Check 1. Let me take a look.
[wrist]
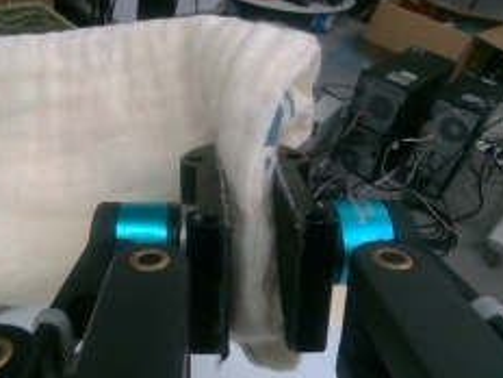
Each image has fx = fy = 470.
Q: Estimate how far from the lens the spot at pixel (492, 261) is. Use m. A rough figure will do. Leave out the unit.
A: 1.5
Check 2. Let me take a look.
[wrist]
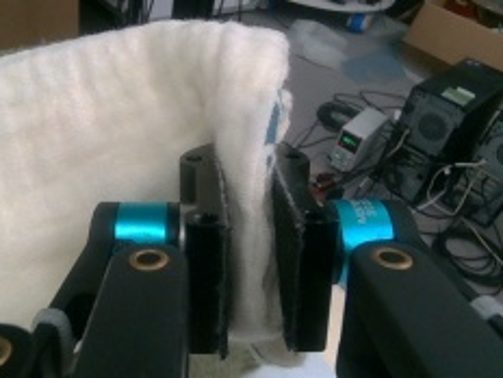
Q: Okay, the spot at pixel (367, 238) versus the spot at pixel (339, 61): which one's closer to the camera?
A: spot at pixel (367, 238)
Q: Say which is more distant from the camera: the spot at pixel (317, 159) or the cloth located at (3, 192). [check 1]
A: spot at pixel (317, 159)
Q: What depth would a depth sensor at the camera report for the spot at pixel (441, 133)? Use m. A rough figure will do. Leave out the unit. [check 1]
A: 1.6
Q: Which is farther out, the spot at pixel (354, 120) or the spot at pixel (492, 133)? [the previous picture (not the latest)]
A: spot at pixel (492, 133)
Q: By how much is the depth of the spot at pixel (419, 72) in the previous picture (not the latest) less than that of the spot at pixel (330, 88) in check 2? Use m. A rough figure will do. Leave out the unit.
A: 0.5
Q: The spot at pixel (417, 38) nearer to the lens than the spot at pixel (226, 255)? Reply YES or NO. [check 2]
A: NO.
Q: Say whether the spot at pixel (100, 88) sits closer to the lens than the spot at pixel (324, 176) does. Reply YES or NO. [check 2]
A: YES.
